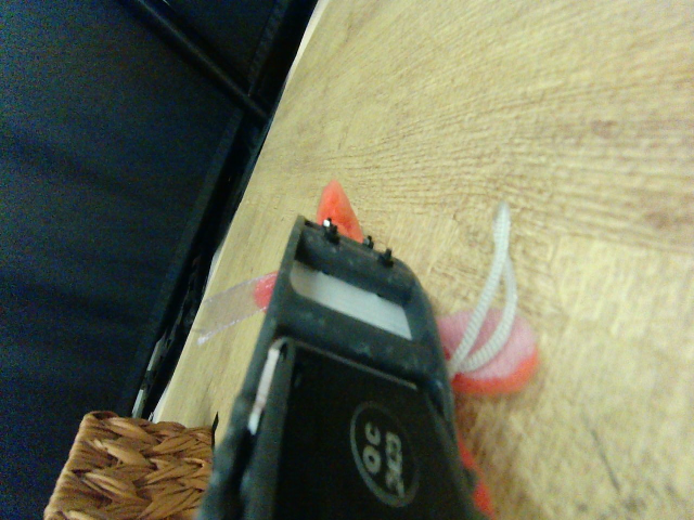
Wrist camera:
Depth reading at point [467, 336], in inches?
3 inches
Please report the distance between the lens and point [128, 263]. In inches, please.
18 inches
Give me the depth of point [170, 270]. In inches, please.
19 inches
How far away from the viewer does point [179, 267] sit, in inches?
19 inches
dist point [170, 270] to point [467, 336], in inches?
19 inches
